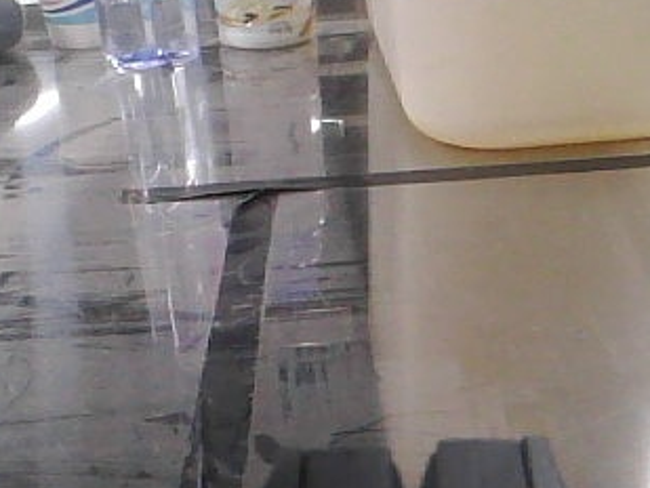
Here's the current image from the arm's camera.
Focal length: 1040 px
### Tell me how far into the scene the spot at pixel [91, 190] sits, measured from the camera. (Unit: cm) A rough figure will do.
47 centimetres.

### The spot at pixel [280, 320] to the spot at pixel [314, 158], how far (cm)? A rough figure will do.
16 centimetres.

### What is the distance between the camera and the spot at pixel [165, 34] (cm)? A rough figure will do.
67 centimetres.

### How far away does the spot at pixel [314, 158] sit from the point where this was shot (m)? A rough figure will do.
0.49 metres.

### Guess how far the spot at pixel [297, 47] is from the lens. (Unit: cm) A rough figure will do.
70 centimetres.

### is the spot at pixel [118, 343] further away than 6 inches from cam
Yes.

